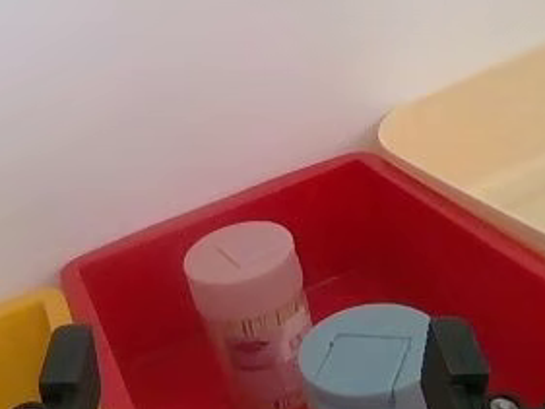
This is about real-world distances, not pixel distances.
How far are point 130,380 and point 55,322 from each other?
66mm

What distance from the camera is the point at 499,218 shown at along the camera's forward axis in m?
0.330

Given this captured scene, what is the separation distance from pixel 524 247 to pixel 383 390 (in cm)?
11.0

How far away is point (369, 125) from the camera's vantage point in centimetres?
47.3

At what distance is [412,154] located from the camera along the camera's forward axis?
1.565ft

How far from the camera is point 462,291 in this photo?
352 mm

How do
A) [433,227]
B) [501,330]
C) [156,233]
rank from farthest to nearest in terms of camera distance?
1. [156,233]
2. [433,227]
3. [501,330]

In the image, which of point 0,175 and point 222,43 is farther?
point 222,43

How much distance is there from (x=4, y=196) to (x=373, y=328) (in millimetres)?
201

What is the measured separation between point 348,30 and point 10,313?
0.790 feet

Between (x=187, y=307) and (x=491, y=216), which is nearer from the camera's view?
(x=491, y=216)

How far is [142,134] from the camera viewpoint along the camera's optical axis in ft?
1.311

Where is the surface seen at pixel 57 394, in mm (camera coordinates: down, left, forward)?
(39, 45, 153)

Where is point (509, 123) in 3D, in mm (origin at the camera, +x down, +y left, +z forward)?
(-52, -154, 514)

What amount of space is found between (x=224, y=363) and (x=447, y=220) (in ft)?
0.396

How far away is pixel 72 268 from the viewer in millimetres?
389

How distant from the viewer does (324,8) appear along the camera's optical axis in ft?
1.420

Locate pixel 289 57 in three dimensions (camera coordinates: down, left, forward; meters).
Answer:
(-0.080, -0.009, 0.431)

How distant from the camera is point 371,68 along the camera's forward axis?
1.512 feet

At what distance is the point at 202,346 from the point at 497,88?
0.252m

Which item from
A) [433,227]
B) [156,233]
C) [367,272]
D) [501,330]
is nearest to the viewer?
[501,330]

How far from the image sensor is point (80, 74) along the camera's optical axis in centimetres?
37.4

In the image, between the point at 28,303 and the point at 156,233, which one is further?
the point at 156,233
